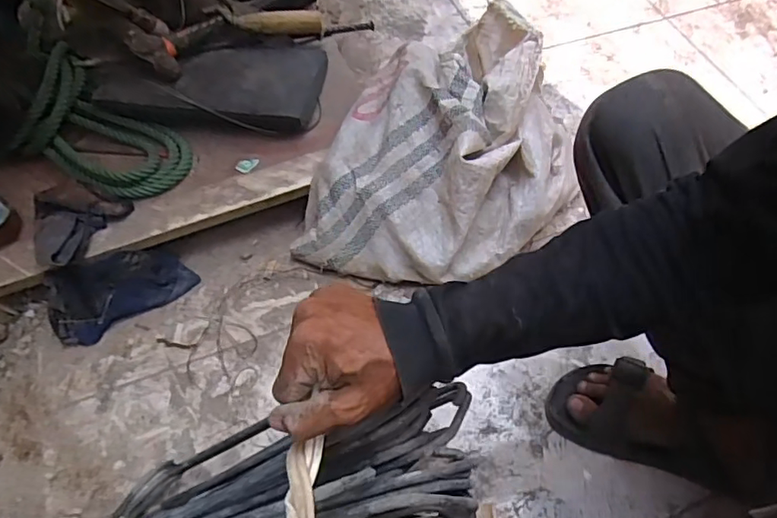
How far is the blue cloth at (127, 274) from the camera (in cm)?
67.4
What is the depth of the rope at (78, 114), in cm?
73.2
